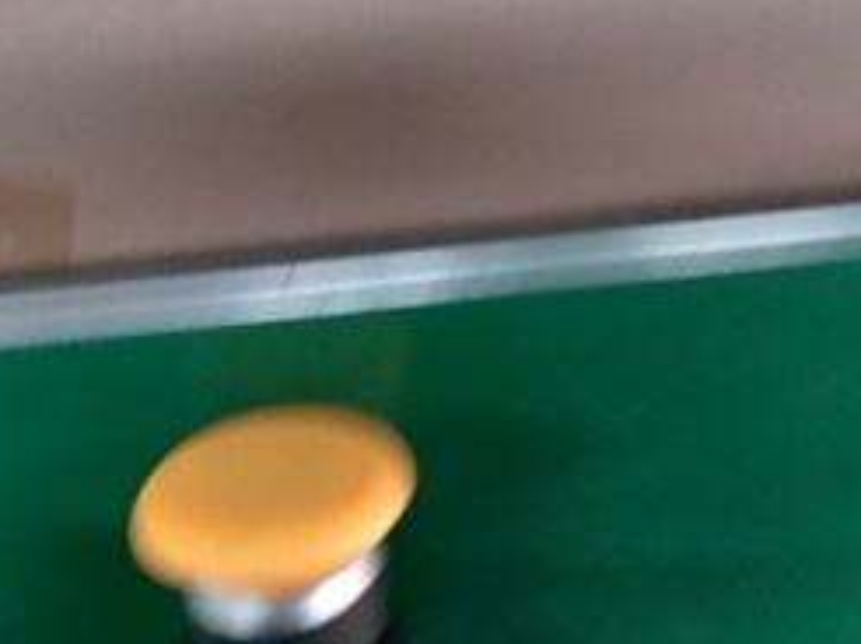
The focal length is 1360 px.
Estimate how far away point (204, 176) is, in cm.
27.0
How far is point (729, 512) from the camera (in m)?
0.215
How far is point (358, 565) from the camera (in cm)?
19.8
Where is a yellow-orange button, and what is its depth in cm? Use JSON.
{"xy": [274, 498], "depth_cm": 19.5}
